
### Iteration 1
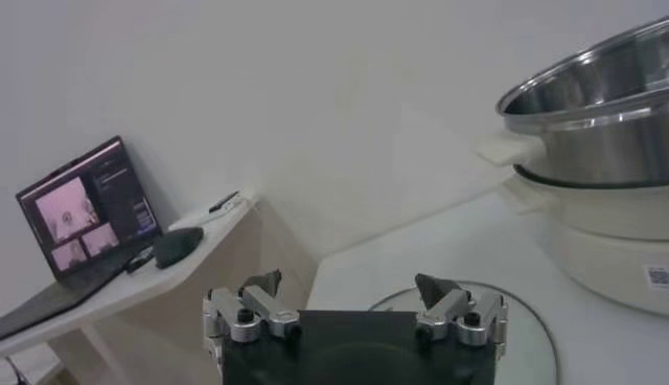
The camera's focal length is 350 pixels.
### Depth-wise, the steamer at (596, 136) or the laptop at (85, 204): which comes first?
the steamer

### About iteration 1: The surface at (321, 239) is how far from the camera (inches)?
31.3 inches


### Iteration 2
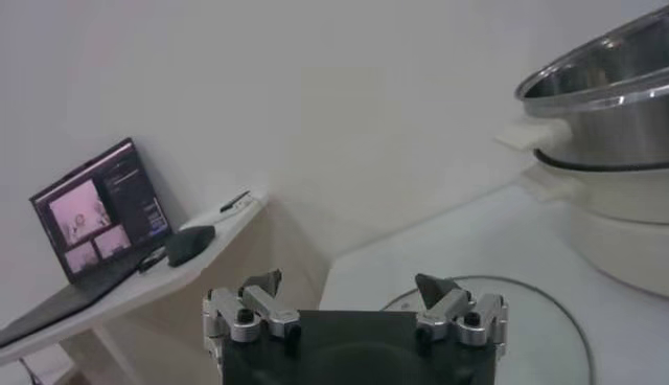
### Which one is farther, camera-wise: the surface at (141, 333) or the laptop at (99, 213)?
the surface at (141, 333)

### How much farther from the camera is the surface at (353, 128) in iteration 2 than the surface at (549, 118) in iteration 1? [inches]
15.5 inches


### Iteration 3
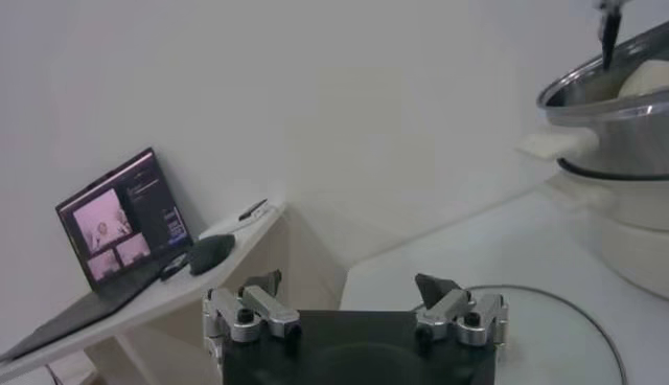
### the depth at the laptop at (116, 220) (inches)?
33.3 inches


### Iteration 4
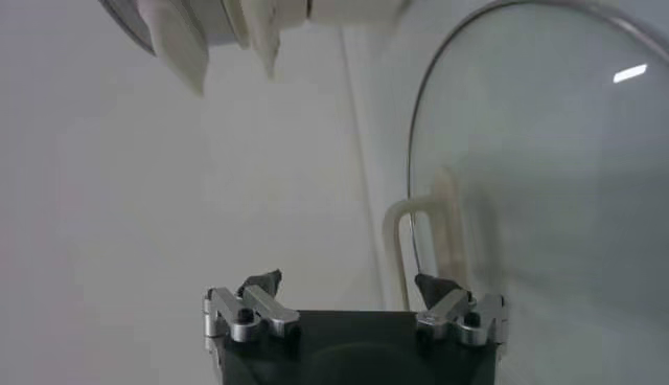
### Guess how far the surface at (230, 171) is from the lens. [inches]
22.1 inches

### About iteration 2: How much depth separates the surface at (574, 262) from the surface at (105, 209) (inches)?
15.4 inches

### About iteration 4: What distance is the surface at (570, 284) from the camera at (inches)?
6.6 inches

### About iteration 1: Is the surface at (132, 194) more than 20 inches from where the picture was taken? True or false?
true

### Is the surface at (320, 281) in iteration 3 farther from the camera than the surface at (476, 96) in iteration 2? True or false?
true

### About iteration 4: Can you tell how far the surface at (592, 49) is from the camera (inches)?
5.3 inches

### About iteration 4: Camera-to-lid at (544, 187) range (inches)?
6.8 inches

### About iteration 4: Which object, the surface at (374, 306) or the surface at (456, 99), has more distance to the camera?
the surface at (374, 306)

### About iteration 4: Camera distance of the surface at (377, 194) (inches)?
20.4 inches

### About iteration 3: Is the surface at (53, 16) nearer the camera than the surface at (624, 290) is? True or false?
false

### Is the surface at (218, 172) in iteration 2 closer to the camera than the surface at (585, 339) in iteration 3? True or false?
false

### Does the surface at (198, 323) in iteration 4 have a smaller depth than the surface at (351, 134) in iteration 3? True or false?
true

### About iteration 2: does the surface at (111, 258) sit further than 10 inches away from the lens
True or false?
true

